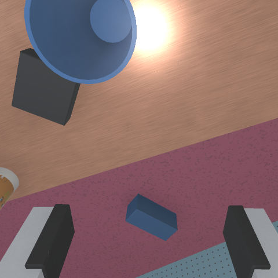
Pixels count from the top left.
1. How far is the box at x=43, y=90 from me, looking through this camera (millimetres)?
272 millimetres
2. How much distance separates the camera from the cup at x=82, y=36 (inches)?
8.9 inches
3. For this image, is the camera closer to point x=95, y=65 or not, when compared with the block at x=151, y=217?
yes
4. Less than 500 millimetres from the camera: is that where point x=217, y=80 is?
yes
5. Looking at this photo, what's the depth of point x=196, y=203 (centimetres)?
36.9 centimetres
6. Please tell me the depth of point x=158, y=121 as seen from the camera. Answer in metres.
0.305 metres
